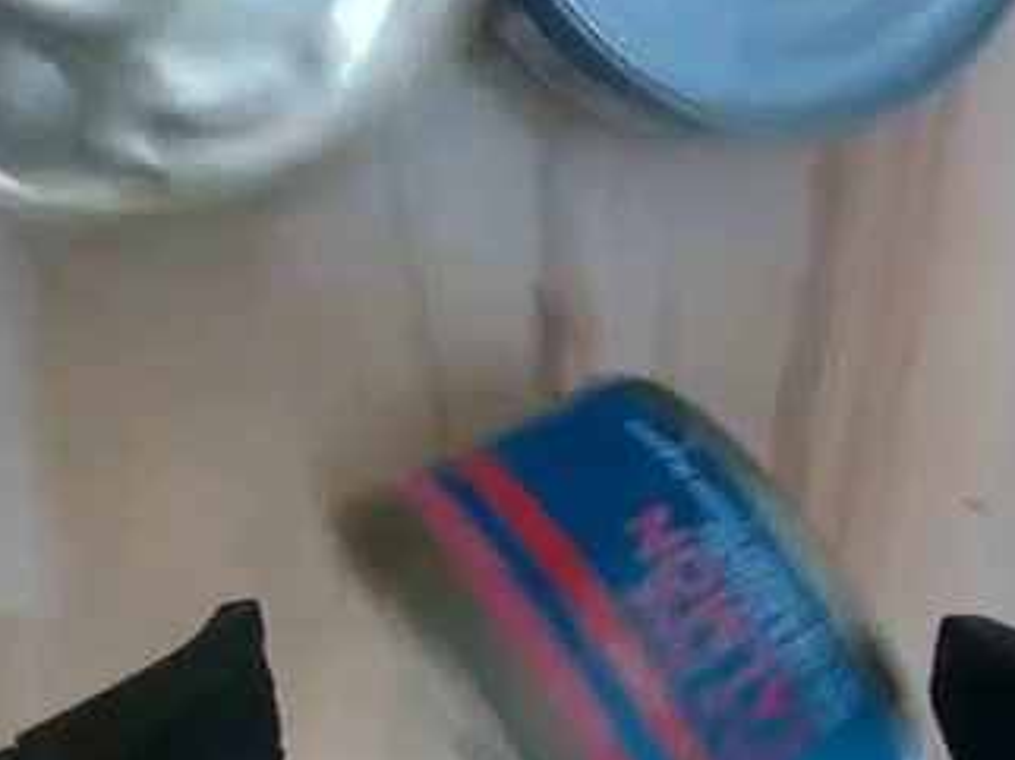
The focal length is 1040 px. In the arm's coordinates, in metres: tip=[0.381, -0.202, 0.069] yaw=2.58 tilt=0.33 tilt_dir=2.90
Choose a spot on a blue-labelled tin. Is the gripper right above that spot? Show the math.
Blue-labelled tin: pixel (597, 562)
Going straight down, the gripper lands at: (638, 658)
Error right in the image ~ -0.002 m
Error up in the image ~ 0.008 m
Image right, in the arm's axes = (cos(yaw), sin(yaw)) = (cos(2.58), sin(2.58)) = (-0.846, 0.533)
Image up, in the arm's axes = (-sin(yaw), cos(yaw)) = (-0.533, -0.846)
Move = error right * image right + error up * image up = -0.002 * (-0.846, 0.533) + 0.008 * (-0.533, -0.846) = (-0.003, -0.008) m
Target = tip + move = (0.381, -0.202) + (-0.003, -0.008) = (0.378, -0.210) m
Length of the move = sqrt((-0.003)**2 + (-0.008)**2) = 0.009 m
Lined up (within 0.02 m)? 0.009 < 0.02, so yes
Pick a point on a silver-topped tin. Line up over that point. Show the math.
Silver-topped tin: pixel (64, 64)
Going straight down, the gripper lands at: (638, 658)
Error right in the image ~ -0.052 m
Error up in the image ~ 0.060 m
Image right, in the arm's axes = (cos(yaw), sin(yaw)) = (cos(2.58), sin(2.58)) = (-0.846, 0.533)
Image up, in the arm's axes = (-sin(yaw), cos(yaw)) = (-0.533, -0.846)
Move = error right * image right + error up * image up = -0.052 * (-0.846, 0.533) + 0.060 * (-0.533, -0.846) = (0.012, -0.078) m
Target = tip + move = (0.381, -0.202) + (0.012, -0.078) = (0.393, -0.280) m
Length of the move = sqrt(0.012**2 + (-0.078)**2) = 0.079 m
Lined up to begin with (within 0.02 m)? 0.079 >= 0.02, so no
